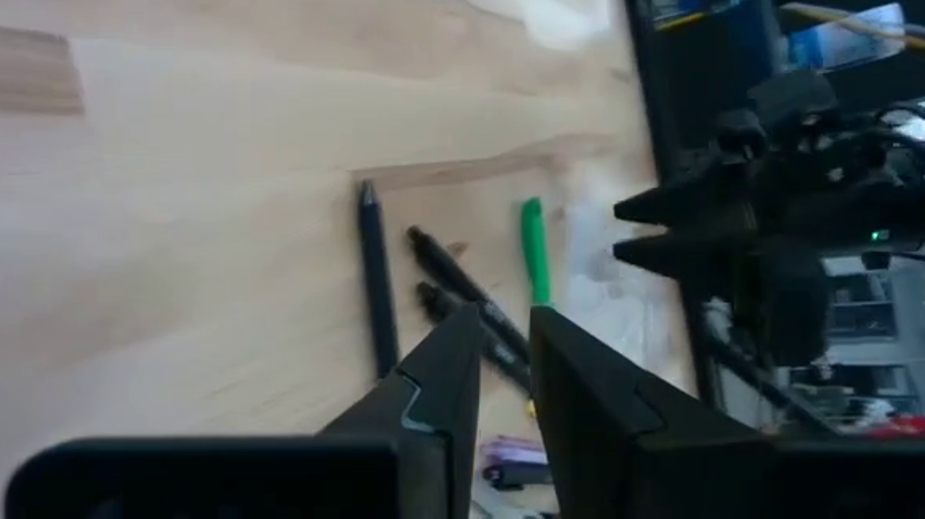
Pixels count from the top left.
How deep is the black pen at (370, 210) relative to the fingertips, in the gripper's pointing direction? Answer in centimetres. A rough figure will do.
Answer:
Around 12 centimetres
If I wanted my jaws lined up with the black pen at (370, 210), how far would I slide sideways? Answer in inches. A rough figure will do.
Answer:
2 inches left
